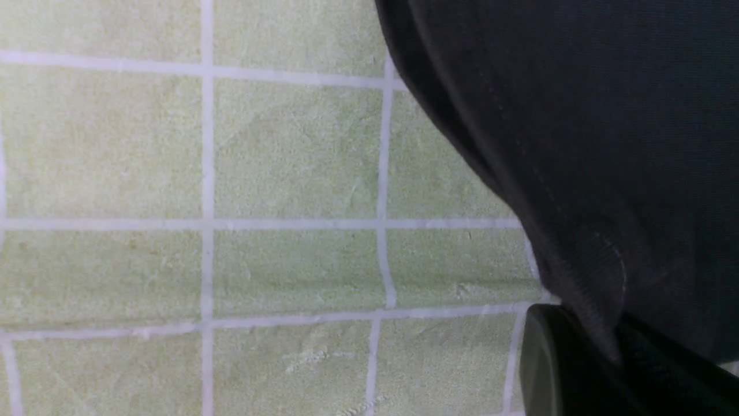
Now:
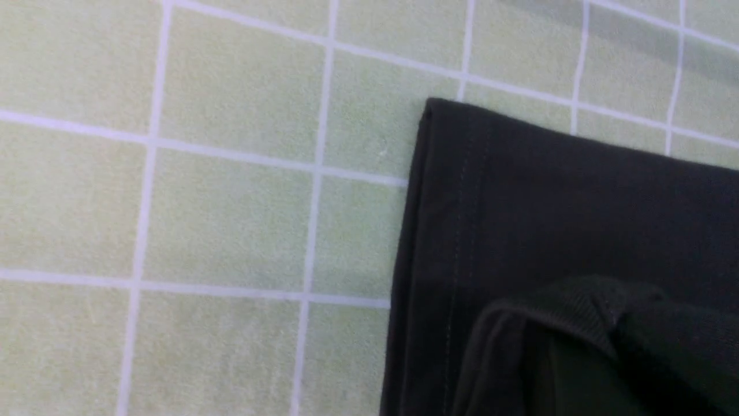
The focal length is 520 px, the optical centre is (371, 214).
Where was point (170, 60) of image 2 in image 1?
out of view
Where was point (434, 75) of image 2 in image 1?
out of view
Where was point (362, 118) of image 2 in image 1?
out of view
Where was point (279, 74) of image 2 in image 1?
out of view
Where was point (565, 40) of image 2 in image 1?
out of view
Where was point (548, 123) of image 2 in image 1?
out of view
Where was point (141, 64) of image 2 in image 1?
out of view
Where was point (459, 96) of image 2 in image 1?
out of view
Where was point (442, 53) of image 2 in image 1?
out of view
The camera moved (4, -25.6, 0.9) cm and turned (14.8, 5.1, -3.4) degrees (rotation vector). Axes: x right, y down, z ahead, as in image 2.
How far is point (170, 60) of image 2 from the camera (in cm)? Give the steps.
Match in image 1: out of view, so can't triangulate
Depth ~ 14.7 cm
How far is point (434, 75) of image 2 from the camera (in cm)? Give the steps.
Match in image 1: out of view, so can't triangulate
Depth ~ 17.4 cm
